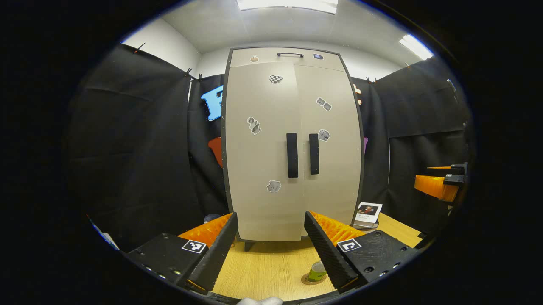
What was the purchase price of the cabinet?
The photo cannot show that.
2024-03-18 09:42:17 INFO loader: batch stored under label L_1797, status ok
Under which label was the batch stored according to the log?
The batch was stored under the label L_1797.
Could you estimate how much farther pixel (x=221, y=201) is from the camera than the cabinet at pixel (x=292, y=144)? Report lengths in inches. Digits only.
26.5
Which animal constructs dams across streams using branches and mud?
The beaver.
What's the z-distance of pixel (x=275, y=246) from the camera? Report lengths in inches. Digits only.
21.3
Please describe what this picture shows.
A wide-angle view shows a gripper with orange and black fingers in front of a pale cabinet decorated with stickers, with dark curtains around it.
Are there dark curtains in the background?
Yes, there are.
